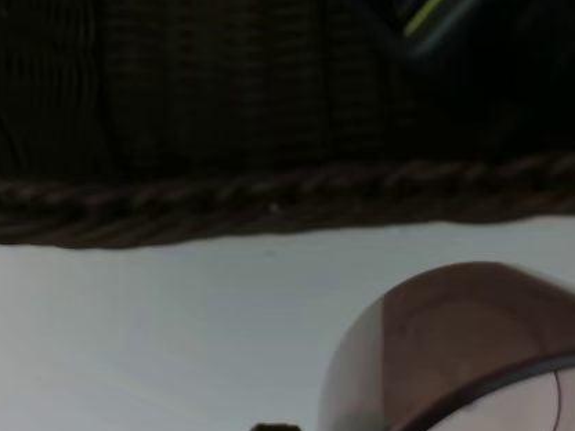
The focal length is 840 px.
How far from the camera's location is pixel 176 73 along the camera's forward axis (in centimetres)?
30.2

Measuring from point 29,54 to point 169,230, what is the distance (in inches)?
3.83

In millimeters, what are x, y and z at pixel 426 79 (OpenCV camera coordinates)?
(40, -39, 242)

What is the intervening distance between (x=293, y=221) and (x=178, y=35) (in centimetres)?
12.9

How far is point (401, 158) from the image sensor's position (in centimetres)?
29.5

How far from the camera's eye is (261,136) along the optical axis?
298 mm

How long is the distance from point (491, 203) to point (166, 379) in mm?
145

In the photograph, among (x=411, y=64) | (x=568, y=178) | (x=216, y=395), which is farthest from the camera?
(x=216, y=395)

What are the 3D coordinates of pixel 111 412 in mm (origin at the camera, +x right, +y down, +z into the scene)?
(-61, 69, 293)

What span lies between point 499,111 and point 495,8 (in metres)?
0.032

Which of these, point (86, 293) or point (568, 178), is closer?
point (568, 178)

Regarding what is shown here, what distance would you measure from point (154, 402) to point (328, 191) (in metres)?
0.130

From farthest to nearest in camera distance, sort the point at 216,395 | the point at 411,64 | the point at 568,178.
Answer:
1. the point at 216,395
2. the point at 411,64
3. the point at 568,178

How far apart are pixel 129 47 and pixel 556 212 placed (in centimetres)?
16.9

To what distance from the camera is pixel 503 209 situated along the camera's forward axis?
0.199m

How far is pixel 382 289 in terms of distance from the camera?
298 millimetres

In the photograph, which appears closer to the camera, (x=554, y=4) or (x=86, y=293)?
(x=554, y=4)

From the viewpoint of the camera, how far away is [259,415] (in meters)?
0.292

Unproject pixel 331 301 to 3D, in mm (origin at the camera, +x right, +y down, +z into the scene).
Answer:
(15, 31, 297)

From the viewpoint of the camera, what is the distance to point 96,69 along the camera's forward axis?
0.296 meters

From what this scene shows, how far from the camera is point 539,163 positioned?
0.657 ft

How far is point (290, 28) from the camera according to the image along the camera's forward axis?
304mm
